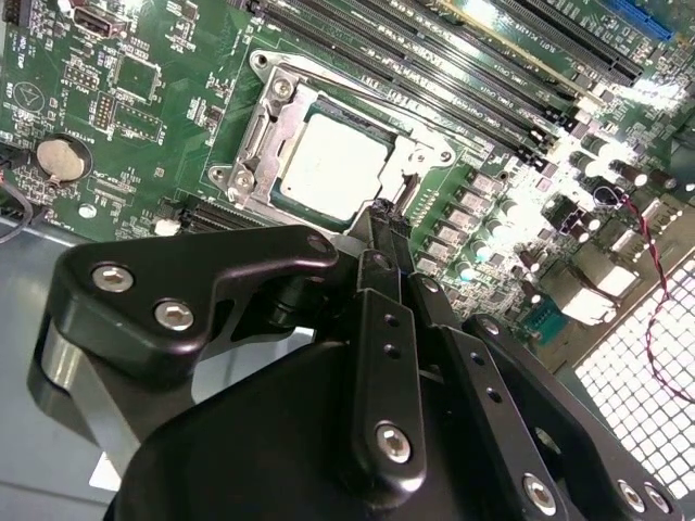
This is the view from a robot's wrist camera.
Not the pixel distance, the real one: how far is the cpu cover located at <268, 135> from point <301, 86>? 2.6 centimeters
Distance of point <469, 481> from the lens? 7.4 centimeters
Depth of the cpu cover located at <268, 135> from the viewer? 19.1 centimeters
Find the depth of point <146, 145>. 19.7 centimeters
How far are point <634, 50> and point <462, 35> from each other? 7.8 centimeters
